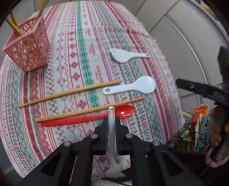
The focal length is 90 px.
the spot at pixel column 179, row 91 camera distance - 62.2 cm.
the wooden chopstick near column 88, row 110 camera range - 15.6 cm.
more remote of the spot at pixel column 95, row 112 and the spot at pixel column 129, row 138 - The spot at pixel column 95, row 112.
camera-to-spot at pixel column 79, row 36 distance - 18.4 cm.
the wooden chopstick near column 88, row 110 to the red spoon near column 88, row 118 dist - 1.6 cm.
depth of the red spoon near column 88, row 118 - 15.2 cm.
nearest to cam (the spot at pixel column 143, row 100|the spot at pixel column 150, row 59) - The spot at pixel column 143, row 100.
